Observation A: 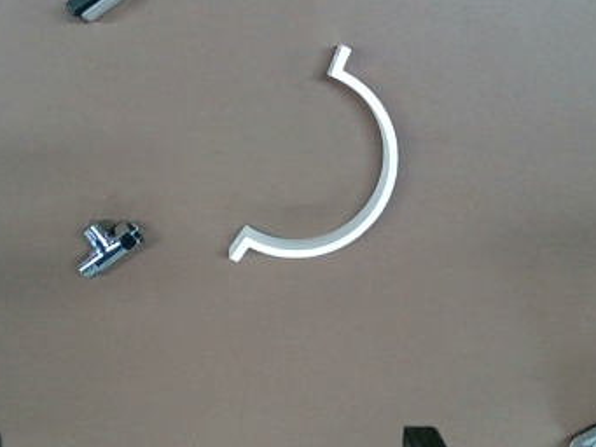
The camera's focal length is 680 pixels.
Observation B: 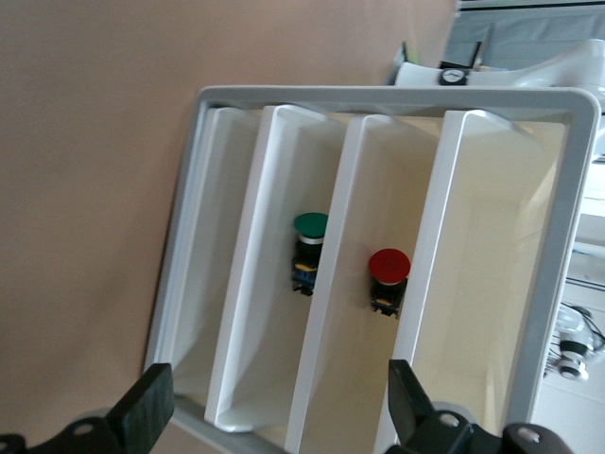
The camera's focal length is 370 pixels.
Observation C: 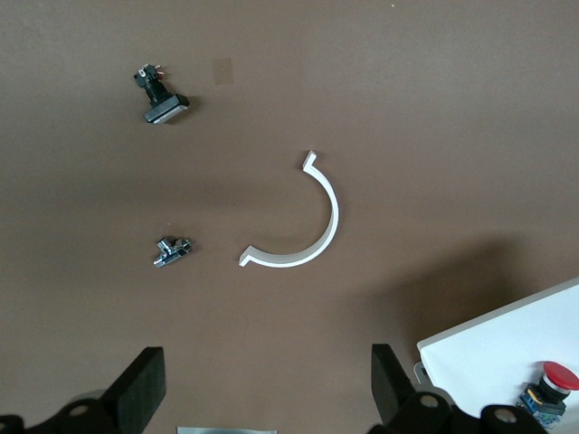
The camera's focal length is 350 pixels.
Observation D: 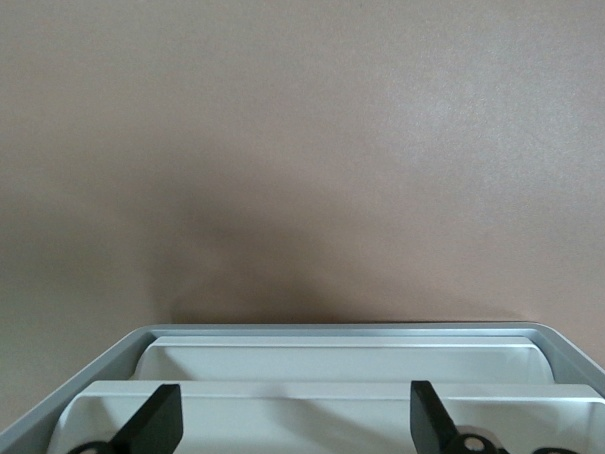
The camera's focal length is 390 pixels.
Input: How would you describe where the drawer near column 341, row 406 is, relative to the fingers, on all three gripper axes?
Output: 19 mm right, then 14 mm down, then 13 mm forward
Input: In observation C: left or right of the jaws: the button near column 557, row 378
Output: right
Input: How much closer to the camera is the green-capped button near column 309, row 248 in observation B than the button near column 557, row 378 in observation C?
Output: 73 mm
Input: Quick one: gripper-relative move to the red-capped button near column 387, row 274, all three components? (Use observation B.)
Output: 87 mm right, then 6 mm up, then 178 mm forward
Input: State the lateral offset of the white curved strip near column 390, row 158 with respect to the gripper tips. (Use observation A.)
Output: 124 mm right
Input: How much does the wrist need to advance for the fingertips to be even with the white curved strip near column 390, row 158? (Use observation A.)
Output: 389 mm
